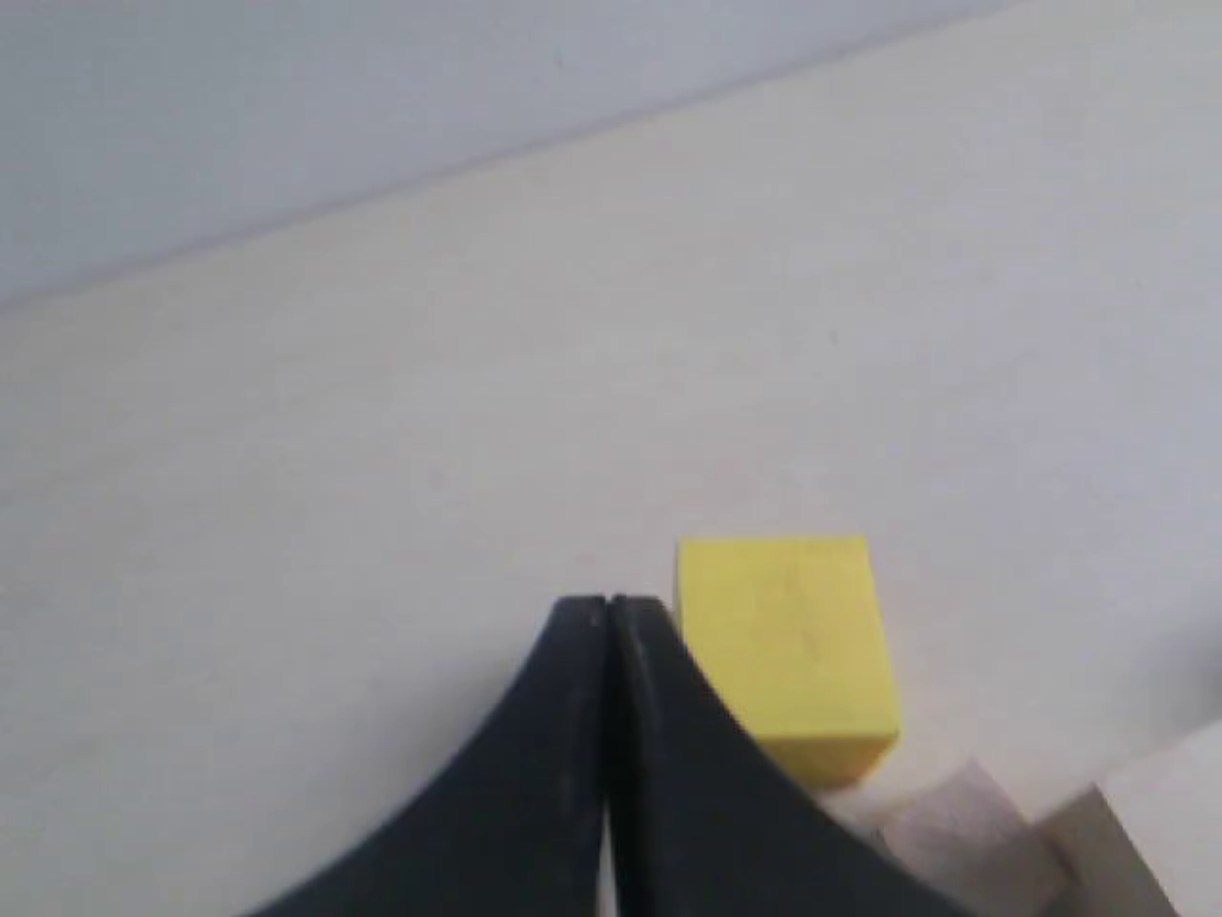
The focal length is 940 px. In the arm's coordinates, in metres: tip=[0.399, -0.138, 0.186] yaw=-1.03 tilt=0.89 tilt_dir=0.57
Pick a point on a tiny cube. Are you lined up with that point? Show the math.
Tiny cube: at (778, 612)
Where the gripper would land if it went straight down: (630, 853)
Offset right in the image ~ 0.044 m
Offset up in the image ~ 0.058 m
Image right, in the arm's axes = (cos(yaw), sin(yaw)) = (cos(-1.03), sin(-1.03)) = (0.515, -0.857)
Image up, in the arm's axes = (-sin(yaw), cos(yaw)) = (0.857, 0.515)
Move = offset right * image right + offset up * image up = 0.044 * (0.515, -0.857) + 0.058 * (0.857, 0.515) = (0.072, -0.008) m
New position = tip + move = (0.399, -0.138) + (0.072, -0.008) = (0.471, -0.146) m
Distance to move = sqrt(0.072**2 + (-0.008)**2) = 0.072 m
Lined up (within 0.02 m)? 0.072 >= 0.02, so no
